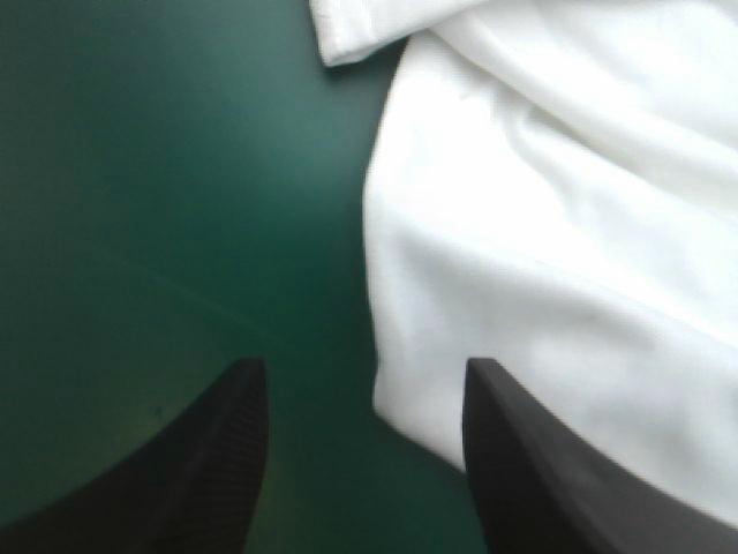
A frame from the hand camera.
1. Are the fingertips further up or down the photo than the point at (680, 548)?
up
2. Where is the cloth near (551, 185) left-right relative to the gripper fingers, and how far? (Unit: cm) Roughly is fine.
right 6 centimetres
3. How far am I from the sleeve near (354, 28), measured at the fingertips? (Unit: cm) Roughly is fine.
11 centimetres
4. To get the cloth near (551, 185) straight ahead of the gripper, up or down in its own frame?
up
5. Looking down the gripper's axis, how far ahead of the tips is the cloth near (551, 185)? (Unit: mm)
67 millimetres
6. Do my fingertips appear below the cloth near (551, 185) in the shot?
yes
